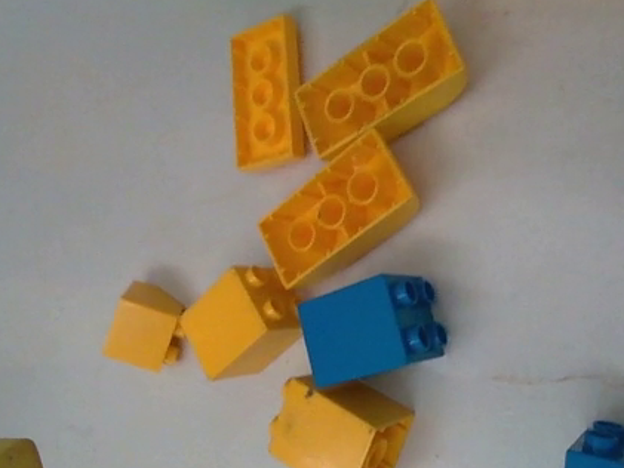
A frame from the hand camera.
Comparing the counter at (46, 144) and the blue bricks, the more distant object is the counter.
Width-wise, one of the blue bricks comes in at three centimetres.
The actual length of one of the blue bricks is close to five centimetres.
